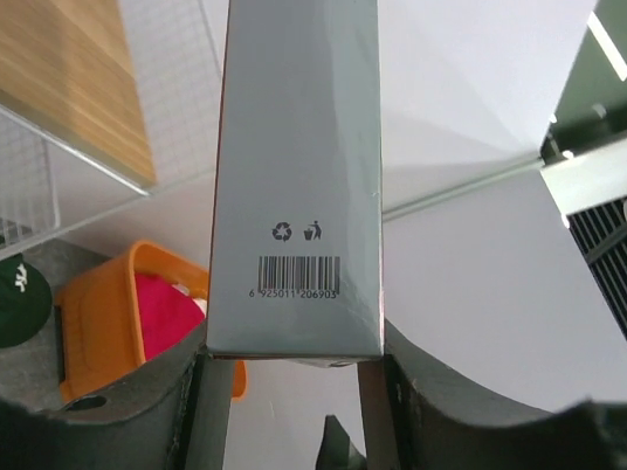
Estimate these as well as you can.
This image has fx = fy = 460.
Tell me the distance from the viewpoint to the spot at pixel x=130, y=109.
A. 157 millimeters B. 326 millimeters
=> B.
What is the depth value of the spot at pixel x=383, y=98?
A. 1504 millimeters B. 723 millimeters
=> B.
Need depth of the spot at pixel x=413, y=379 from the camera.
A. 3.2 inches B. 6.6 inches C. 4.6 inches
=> A.
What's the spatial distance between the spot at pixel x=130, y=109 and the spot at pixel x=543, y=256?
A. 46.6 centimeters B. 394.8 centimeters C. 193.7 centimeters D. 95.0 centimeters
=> D.
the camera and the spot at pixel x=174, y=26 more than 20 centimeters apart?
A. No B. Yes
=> B.
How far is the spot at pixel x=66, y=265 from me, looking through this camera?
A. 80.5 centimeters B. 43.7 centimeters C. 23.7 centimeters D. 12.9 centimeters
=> A.
